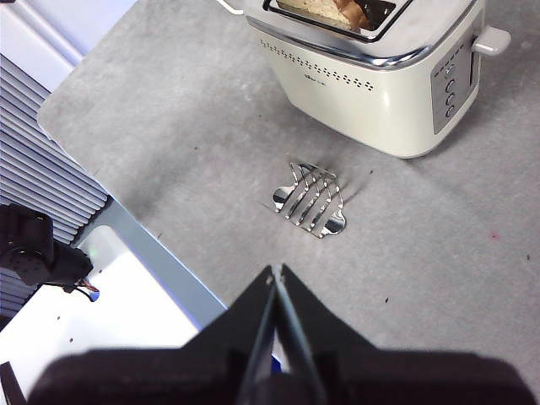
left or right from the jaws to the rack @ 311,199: right
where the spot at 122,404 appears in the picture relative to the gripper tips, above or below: below
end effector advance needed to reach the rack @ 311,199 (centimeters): 36.5
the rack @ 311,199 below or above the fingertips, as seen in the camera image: above
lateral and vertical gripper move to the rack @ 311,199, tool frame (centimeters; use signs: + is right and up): 4.6, -10.8
